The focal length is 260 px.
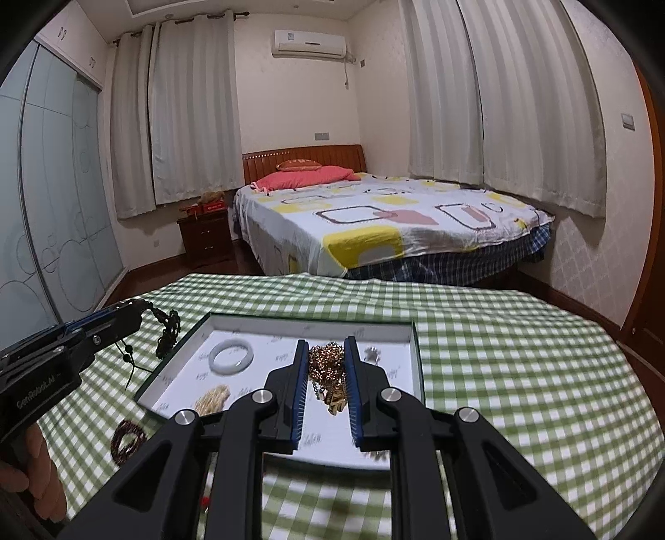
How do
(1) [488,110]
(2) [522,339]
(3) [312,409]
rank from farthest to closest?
(1) [488,110], (2) [522,339], (3) [312,409]

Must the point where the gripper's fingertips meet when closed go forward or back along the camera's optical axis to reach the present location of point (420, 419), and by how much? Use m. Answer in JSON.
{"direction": "back", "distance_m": 0.064}

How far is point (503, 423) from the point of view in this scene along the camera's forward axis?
0.200 meters

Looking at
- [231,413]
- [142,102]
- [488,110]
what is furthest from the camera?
[142,102]

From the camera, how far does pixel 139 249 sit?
211.5cm

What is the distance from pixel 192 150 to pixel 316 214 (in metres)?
1.950

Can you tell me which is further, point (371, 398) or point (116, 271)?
point (116, 271)

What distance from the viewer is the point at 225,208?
2.052 m

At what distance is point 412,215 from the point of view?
2.607 feet

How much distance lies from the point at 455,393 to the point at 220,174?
252.2 centimetres

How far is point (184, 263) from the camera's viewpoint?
2.243 metres

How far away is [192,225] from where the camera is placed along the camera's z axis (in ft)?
6.454

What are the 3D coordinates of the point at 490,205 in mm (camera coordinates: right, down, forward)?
(834, -399, 1038)

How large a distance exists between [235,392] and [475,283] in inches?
36.91

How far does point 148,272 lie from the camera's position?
215.3 cm

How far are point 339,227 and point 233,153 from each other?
200.1cm

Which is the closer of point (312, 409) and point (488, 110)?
point (312, 409)

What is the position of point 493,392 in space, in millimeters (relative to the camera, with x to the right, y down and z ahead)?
(206, 132, 241)

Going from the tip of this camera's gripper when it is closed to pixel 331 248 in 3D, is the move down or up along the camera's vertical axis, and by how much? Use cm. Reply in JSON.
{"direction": "up", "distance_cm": 12.1}

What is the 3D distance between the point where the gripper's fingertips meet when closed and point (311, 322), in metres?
0.242

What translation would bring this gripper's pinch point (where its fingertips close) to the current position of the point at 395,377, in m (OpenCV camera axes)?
(0.087, 0.078, 0.162)

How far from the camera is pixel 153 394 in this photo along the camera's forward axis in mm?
262

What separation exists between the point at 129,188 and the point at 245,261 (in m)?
1.432

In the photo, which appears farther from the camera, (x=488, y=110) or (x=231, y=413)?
(x=488, y=110)

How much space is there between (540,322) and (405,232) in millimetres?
422

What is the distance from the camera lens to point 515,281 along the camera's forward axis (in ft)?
4.455

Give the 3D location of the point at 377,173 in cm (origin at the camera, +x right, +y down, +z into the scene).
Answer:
(58.5, -124.0, 260.8)
